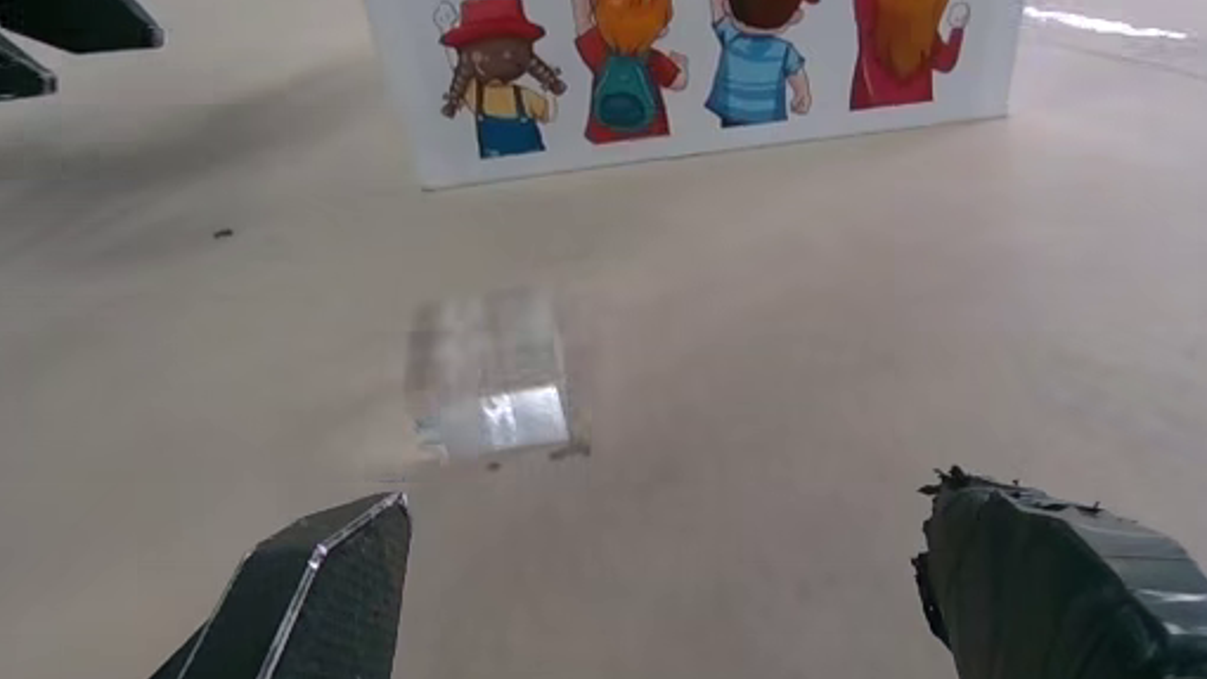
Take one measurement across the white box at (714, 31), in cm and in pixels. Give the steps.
Physical size ≈ 16.3 cm
Edge pixels: (375, 31), (1016, 31)
Apparent size = 1016 − 375 = 641 px
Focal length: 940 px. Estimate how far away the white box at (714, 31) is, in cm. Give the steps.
Distance from the camera = focal length × physical size ÷ apparent size = 940 × 16.3 ÷ 641 = 23.9 cm
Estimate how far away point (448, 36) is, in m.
0.24
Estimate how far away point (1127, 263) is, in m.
0.20
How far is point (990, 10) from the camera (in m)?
0.23
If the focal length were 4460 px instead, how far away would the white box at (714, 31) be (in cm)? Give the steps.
Distance from the camera = focal length × physical size ÷ apparent size = 4460 × 16.3 ÷ 641 = 113.4 cm
